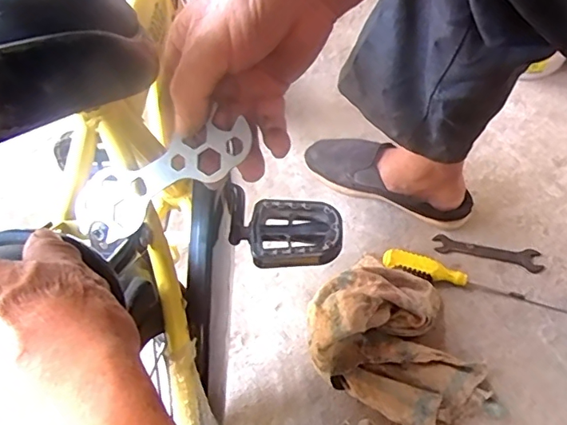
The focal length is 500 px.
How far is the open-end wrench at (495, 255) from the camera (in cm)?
68.3
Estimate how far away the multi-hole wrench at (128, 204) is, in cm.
30.6
